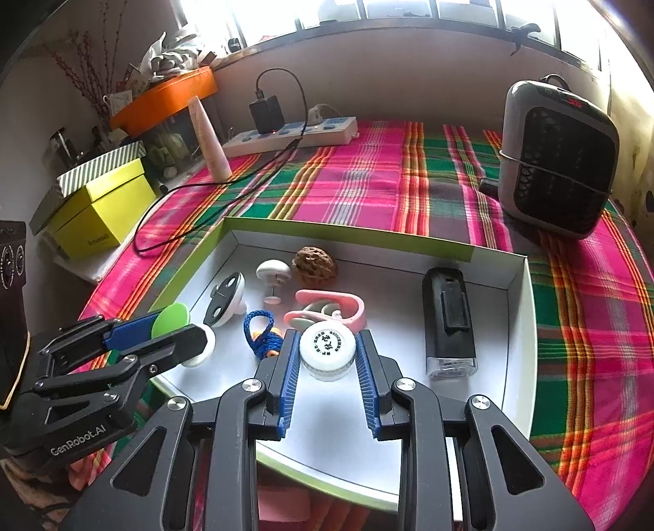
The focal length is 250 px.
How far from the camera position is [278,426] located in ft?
0.214

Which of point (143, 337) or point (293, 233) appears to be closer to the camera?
point (143, 337)

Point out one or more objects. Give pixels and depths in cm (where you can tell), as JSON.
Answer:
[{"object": "pink clip", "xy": [333, 307], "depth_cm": 15.2}, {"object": "little white-capped jar", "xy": [327, 347], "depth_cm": 11.1}, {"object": "walnut", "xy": [316, 262], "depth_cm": 16.2}, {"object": "grey heater", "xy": [558, 157]}, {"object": "blue knitted cord", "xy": [262, 333]}, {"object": "white mushroom-shaped knob", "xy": [273, 273], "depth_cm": 17.3}]

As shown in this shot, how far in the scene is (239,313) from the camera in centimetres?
17.8

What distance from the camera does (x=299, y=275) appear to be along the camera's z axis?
0.552 ft

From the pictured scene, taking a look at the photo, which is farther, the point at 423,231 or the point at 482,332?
the point at 423,231

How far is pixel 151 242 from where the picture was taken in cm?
29.2

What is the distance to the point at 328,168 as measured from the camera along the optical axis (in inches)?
11.73

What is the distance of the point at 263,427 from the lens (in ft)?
0.212

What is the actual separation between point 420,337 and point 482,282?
0.061 meters

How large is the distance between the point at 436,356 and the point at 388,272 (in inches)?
2.98

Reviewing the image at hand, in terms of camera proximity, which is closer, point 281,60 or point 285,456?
point 285,456

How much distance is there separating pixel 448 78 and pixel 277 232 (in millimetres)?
447

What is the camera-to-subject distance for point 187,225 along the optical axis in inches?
11.49

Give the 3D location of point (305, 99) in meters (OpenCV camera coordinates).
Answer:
(-0.042, -0.375, 0.446)

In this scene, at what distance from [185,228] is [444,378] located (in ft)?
1.050

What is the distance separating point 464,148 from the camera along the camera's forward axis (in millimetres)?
290

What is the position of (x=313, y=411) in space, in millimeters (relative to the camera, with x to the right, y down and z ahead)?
(-6, 77, 126)
